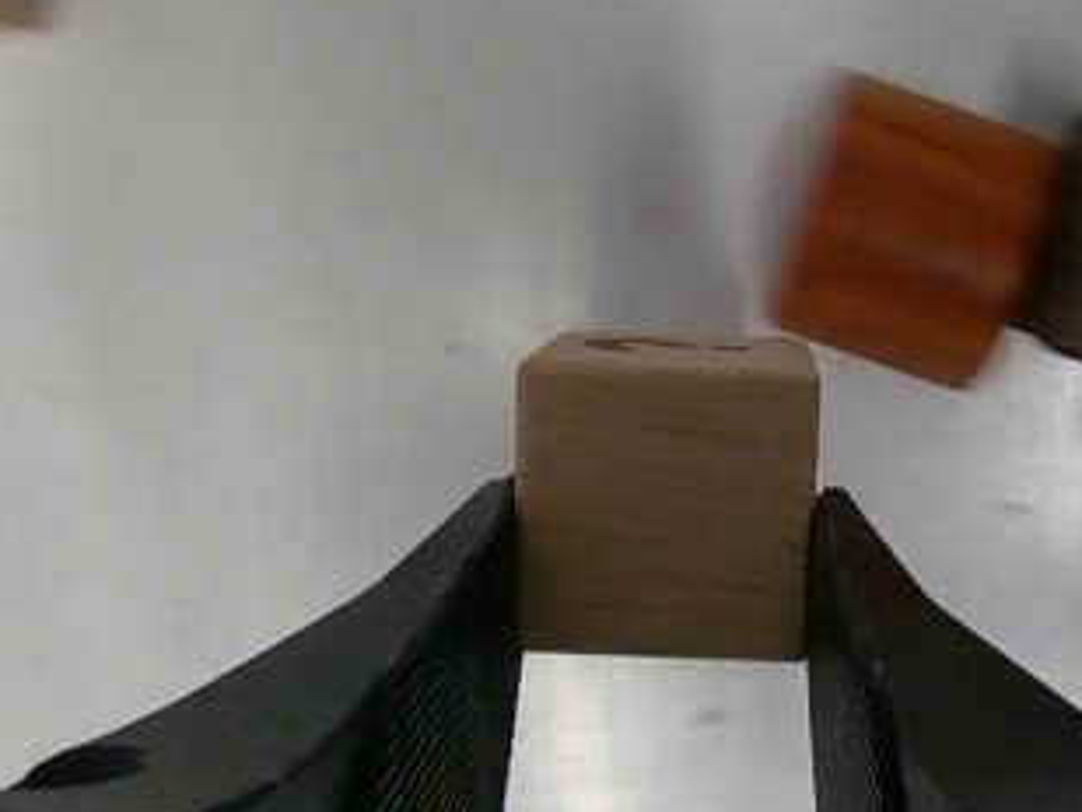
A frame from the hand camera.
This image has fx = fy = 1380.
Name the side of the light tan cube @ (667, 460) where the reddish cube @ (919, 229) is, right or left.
right

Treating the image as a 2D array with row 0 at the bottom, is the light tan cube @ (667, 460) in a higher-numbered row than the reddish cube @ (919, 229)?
no

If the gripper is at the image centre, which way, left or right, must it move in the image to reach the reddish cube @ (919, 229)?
right

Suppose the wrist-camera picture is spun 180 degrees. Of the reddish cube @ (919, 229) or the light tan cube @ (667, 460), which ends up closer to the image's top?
the light tan cube

